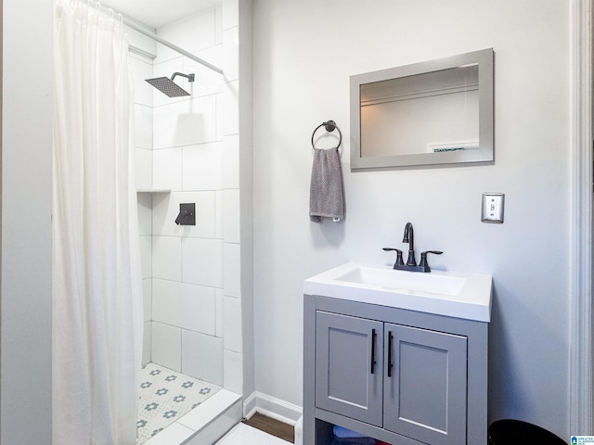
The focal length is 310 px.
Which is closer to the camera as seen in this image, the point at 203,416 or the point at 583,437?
the point at 583,437

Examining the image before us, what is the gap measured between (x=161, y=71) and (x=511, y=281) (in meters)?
2.48

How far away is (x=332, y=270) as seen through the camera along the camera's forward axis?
57.6 inches

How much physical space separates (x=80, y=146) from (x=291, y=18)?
132 centimetres

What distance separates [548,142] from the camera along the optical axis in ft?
4.06

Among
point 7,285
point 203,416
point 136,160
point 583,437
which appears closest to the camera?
point 7,285

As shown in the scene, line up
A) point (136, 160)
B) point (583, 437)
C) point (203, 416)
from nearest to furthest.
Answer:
point (583, 437)
point (203, 416)
point (136, 160)

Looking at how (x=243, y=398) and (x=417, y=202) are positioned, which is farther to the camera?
(x=243, y=398)

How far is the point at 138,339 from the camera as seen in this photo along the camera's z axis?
145cm

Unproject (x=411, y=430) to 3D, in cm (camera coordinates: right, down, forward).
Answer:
(40, 72, 107)

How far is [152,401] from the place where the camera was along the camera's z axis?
183cm

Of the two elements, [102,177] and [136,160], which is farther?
[136,160]

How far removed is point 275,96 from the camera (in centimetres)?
184

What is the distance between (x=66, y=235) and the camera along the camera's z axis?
1.12 m

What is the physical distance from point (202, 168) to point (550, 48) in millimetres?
1849

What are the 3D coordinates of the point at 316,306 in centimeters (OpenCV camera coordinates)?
(8, 34, 125)

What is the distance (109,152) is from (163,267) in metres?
1.13

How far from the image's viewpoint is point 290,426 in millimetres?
1758

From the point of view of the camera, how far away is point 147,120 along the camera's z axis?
2.23 meters

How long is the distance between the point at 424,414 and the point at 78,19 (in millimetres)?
1934

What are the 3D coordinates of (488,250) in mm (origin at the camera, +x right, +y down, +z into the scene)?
(830, 123, 1345)

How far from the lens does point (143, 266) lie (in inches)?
88.5

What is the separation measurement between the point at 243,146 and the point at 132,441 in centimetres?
156
